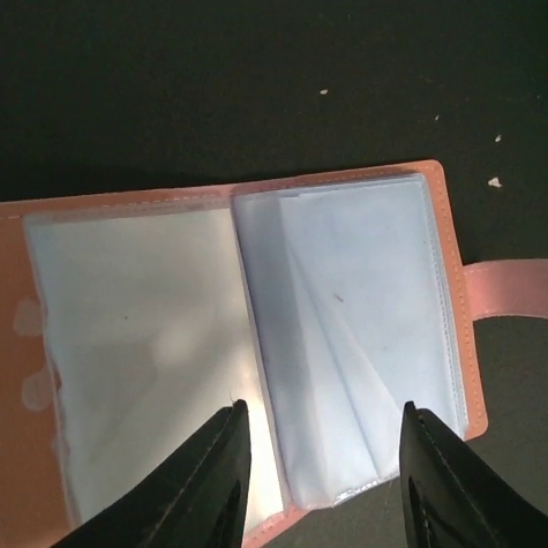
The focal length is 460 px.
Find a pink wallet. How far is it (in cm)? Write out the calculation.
Pixel: (317, 299)
Endpoints: (257, 182), (290, 525)
Size in the image = sqrt((290 - 257)^2 + (525 - 182)^2) = 345 px
Real size: about 10.3 cm
Depth = focal length * real size / size in the image = 460 * 10.3 / 345 = 13.7 cm
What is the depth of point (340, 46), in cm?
14.9
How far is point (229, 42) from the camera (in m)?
0.132
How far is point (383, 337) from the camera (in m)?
0.143
